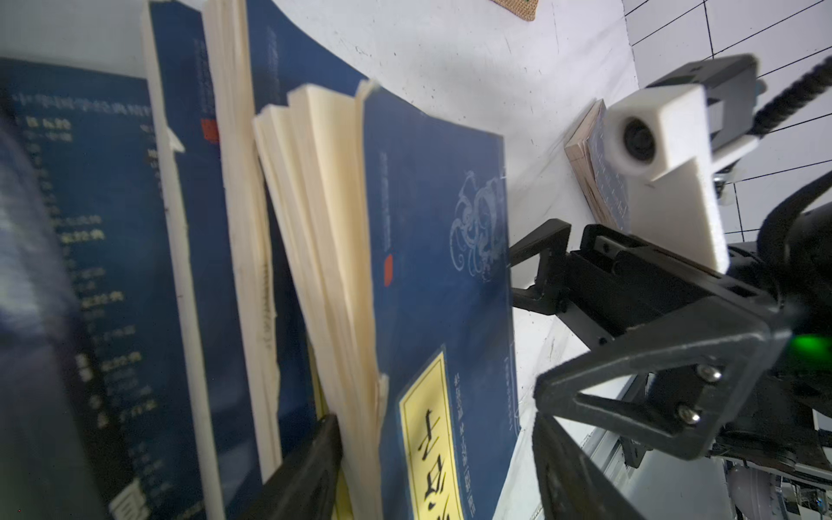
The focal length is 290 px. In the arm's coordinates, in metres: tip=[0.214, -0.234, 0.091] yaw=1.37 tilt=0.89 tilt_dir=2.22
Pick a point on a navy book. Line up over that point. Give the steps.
Navy book: pixel (82, 112)
Going straight down, the gripper lands at: (419, 421)
Error right in the image ≈ -0.091 m
Error up in the image ≈ 0.085 m
Image right, in the arm's axes = (cos(yaw), sin(yaw)) = (cos(1.37), sin(1.37)) = (0.199, 0.980)
Image up, in the arm's axes = (-sin(yaw), cos(yaw)) = (-0.980, 0.199)
Move = error right · image right + error up · image up = -0.091 · (0.199, 0.980) + 0.085 · (-0.980, 0.199) = (-0.101, -0.072) m
Goal = tip + move = (0.214, -0.234) + (-0.101, -0.072) = (0.113, -0.306) m
Length of the move = √((-0.101)² + (-0.072)²) = 0.124 m
Lined up to begin with (within 0.02 m)? 0.124 ≥ 0.02, so no
